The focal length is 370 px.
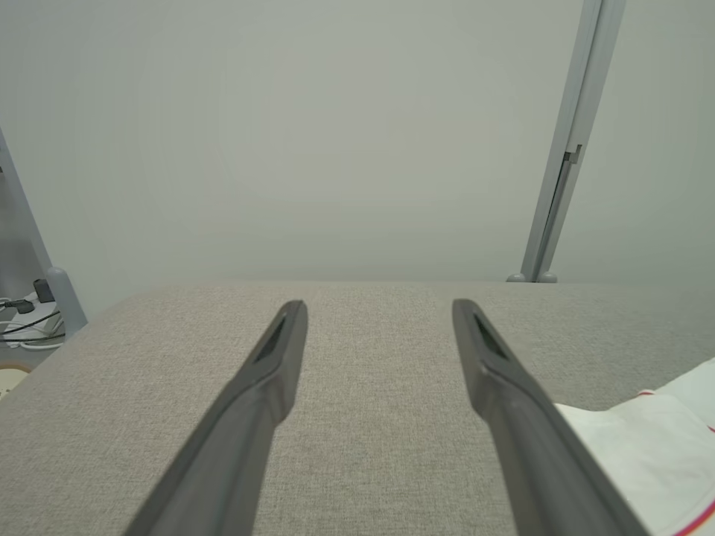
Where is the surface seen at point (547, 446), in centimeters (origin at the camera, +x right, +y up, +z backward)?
(3.2, -3.0, -5.7)

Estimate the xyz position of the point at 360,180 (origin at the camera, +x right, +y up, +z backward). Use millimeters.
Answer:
(5, 160, -680)

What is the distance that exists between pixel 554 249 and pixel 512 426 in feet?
2.559

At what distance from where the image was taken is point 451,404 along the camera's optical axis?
0.260 metres

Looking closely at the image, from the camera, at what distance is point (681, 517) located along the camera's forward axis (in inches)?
6.53

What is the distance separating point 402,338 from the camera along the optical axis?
33.8cm

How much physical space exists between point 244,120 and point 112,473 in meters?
0.561

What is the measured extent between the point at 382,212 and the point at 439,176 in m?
0.125

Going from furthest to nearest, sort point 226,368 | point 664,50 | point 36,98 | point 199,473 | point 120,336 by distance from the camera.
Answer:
point 36,98
point 664,50
point 120,336
point 226,368
point 199,473

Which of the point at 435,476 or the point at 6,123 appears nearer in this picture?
the point at 435,476

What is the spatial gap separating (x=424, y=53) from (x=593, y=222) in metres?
0.467

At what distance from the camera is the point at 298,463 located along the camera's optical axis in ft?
0.736

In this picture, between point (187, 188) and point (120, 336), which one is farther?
point (187, 188)

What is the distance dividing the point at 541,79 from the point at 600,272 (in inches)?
16.90

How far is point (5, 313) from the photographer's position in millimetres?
1028

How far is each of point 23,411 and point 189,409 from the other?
0.138 metres

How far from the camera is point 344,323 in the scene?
0.364 metres

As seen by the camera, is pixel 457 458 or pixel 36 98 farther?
pixel 36 98

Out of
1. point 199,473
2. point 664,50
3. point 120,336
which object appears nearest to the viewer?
point 199,473

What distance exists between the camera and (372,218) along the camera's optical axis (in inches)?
28.03

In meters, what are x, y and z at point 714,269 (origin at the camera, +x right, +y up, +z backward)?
(0.806, 0.000, -0.737)

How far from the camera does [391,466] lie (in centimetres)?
21.9

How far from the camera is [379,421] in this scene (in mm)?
250
